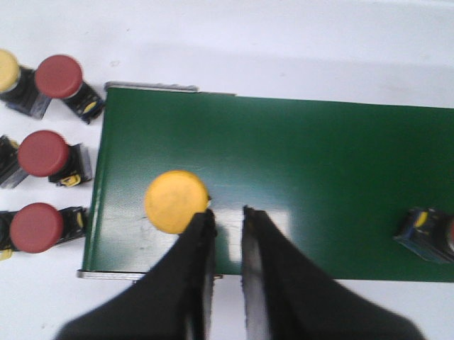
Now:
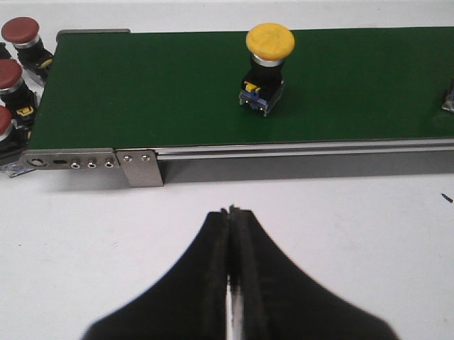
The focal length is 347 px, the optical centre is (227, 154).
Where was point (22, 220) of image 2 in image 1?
[74, 299]
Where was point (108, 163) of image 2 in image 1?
hidden
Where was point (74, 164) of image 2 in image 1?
hidden
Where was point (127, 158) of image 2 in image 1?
hidden
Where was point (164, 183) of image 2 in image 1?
hidden
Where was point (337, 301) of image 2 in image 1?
on the gripper
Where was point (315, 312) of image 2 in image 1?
on the gripper
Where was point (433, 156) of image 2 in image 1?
out of view
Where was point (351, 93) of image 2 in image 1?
out of view
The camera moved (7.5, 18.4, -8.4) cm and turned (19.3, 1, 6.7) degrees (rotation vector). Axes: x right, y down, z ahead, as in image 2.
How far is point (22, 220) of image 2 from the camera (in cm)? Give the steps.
In image 1: (74, 299)
Lens distortion: small
With the camera's turn undone = (74, 299) rotated by (-19.3, -1, -6.7) degrees = (57, 493)
Parallax in y = 493 - 220 = 273 px
Pixels from centre = 493 - 154 = 339 px
Depth = (focal length * move down - pixels from centre * move ahead) / parallax = (347 * 18.4 - 339 * (-8.4)) / 273 = (6384.8 - (-2847.6)) / 273 = 9232.4 / 273 = 33.8 cm
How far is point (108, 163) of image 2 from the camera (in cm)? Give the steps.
In image 1: hidden, so can't triangulate
Estimated depth ~ 31.2 cm
